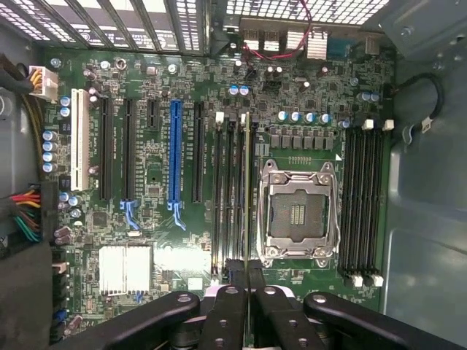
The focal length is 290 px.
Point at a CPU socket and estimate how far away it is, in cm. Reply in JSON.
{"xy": [297, 227], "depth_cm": 27.6}
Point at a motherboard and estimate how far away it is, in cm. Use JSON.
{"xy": [190, 164], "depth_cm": 26.6}
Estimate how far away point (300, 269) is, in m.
0.281
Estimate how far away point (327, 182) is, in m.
0.272
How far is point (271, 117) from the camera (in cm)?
27.0
